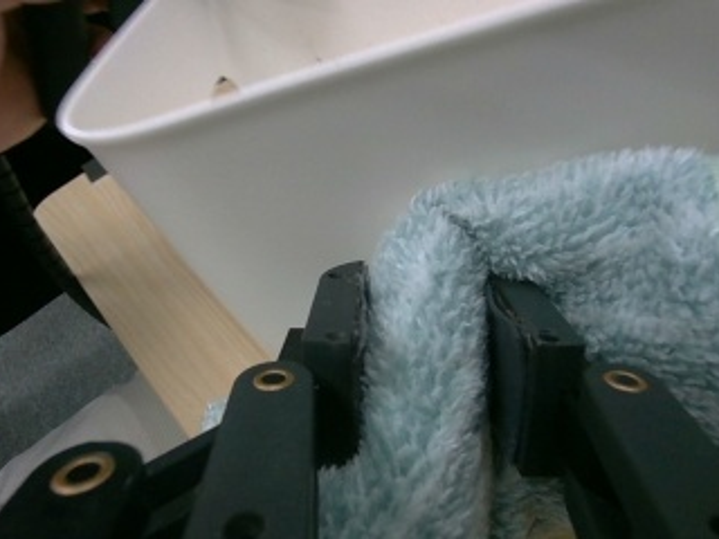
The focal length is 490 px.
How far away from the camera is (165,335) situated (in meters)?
0.279

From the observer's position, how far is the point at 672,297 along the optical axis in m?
0.078

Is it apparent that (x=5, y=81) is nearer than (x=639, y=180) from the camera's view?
No

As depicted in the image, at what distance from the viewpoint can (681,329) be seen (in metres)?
0.078

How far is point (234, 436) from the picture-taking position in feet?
0.193

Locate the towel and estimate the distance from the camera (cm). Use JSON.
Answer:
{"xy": [598, 225], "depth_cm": 8.0}

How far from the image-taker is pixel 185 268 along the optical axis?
318 mm

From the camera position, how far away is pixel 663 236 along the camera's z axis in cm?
7.8

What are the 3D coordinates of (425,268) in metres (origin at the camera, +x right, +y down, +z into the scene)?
(0.011, 0.000, 0.084)

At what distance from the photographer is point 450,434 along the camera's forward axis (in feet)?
0.239

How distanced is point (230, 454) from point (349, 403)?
0.022 m

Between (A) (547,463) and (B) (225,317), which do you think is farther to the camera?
(B) (225,317)

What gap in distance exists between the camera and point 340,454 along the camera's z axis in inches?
2.95

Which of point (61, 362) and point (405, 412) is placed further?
point (61, 362)

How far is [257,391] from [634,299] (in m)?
0.063

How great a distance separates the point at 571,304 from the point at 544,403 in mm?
22

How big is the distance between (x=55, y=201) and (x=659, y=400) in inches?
19.89

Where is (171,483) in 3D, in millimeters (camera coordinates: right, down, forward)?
(-25, 28, 65)
